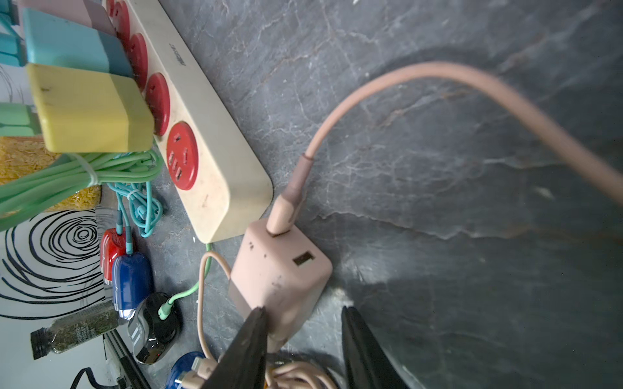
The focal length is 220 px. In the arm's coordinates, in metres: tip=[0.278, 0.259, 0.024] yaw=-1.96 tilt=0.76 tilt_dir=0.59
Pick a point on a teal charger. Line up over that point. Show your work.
Teal charger: pixel (63, 43)
Spot straight below the gripper: (305, 318)
Gap right in the image ≈ -0.129 m
Gap up in the image ≈ 0.125 m
Image right, in the arm's axes = (cos(yaw), sin(yaw)) = (cos(-1.96), sin(-1.96)) = (-0.379, -0.925)
Image up, in the arm's axes = (-sin(yaw), cos(yaw)) = (0.925, -0.379)
Move = gap right * image right + gap up * image up = -0.129 * (-0.379, -0.925) + 0.125 * (0.925, -0.379) = (0.165, 0.072) m
Goal = tip + move = (0.278, 0.259) + (0.165, 0.072) = (0.443, 0.331) m
Distance to move = sqrt(0.165^2 + 0.072^2) = 0.180 m
Lined up to begin with (within 0.02 m)? 0.180 >= 0.02, so no
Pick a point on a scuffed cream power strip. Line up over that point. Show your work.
Scuffed cream power strip: pixel (219, 177)
Spot straight below the gripper: (305, 318)
Gap right in the image ≈ -0.042 m
Gap up in the image ≈ 0.056 m
Image right, in the arm's axes = (cos(yaw), sin(yaw)) = (cos(-1.96), sin(-1.96)) = (-0.379, -0.925)
Image up, in the arm's axes = (-sin(yaw), cos(yaw)) = (0.925, -0.379)
Move = gap right * image right + gap up * image up = -0.042 * (-0.379, -0.925) + 0.056 * (0.925, -0.379) = (0.068, 0.018) m
Goal = tip + move = (0.278, 0.259) + (0.068, 0.018) = (0.346, 0.277) m
Distance to move = sqrt(0.068^2 + 0.018^2) = 0.070 m
Lined up to begin with (within 0.02 m)? 0.070 >= 0.02, so no
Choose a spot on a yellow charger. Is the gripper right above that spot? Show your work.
Yellow charger: pixel (96, 116)
Spot straight below the gripper: (305, 318)
Gap right in the image ≈ -0.096 m
Gap up in the image ≈ 0.085 m
Image right, in the arm's axes = (cos(yaw), sin(yaw)) = (cos(-1.96), sin(-1.96)) = (-0.379, -0.925)
Image up, in the arm's axes = (-sin(yaw), cos(yaw)) = (0.925, -0.379)
Move = gap right * image right + gap up * image up = -0.096 * (-0.379, -0.925) + 0.085 * (0.925, -0.379) = (0.115, 0.057) m
Goal = tip + move = (0.278, 0.259) + (0.115, 0.057) = (0.393, 0.316) m
Distance to move = sqrt(0.115^2 + 0.057^2) = 0.128 m
Lined up (within 0.02 m)? 0.128 >= 0.02, so no
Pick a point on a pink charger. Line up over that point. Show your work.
Pink charger: pixel (85, 12)
Spot straight below the gripper: (305, 318)
Gap right in the image ≈ -0.162 m
Gap up in the image ≈ 0.161 m
Image right, in the arm's axes = (cos(yaw), sin(yaw)) = (cos(-1.96), sin(-1.96)) = (-0.379, -0.925)
Image up, in the arm's axes = (-sin(yaw), cos(yaw)) = (0.925, -0.379)
Move = gap right * image right + gap up * image up = -0.162 * (-0.379, -0.925) + 0.161 * (0.925, -0.379) = (0.210, 0.089) m
Goal = tip + move = (0.278, 0.259) + (0.210, 0.089) = (0.488, 0.348) m
Distance to move = sqrt(0.210^2 + 0.089^2) = 0.228 m
Lined up to begin with (within 0.02 m)? 0.228 >= 0.02, so no
